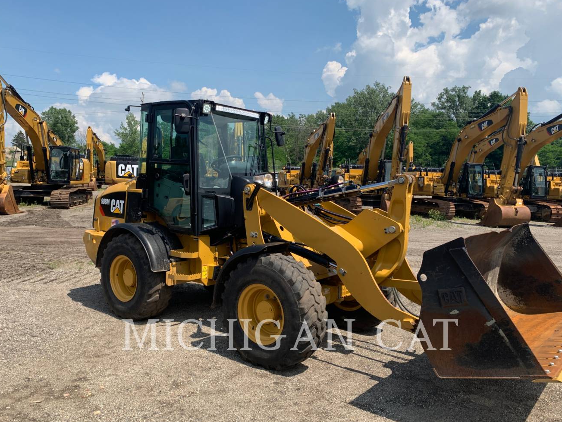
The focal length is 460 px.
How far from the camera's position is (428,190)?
2063 cm

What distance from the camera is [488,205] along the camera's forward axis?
17981mm

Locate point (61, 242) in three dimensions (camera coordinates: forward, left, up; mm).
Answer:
(11409, 5468, -789)

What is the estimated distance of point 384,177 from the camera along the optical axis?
1948cm

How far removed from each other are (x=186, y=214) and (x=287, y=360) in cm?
215

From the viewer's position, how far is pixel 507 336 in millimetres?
3198

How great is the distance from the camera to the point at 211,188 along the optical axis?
5360 mm

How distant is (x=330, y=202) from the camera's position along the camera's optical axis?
5.74m

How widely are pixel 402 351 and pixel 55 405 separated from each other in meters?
3.27

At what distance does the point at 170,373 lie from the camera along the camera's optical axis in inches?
166

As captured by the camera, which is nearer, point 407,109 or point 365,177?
point 407,109

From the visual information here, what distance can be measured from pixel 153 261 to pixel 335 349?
7.41 feet

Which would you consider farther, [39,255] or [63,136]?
[63,136]

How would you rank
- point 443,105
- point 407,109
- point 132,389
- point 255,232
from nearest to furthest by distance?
point 132,389, point 255,232, point 407,109, point 443,105

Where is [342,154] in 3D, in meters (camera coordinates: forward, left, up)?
(60.21, -8.00, 7.41)

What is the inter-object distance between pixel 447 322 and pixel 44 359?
3778mm

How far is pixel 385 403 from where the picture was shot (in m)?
3.70

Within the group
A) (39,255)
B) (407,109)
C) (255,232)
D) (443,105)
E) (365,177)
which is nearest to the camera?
(255,232)

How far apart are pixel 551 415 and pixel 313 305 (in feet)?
6.60

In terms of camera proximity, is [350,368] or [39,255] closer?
[350,368]

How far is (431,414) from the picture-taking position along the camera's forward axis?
355 centimetres

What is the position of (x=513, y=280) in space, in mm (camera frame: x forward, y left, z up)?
(4589, -2315, -689)

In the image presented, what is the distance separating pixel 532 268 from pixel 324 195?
2.17m
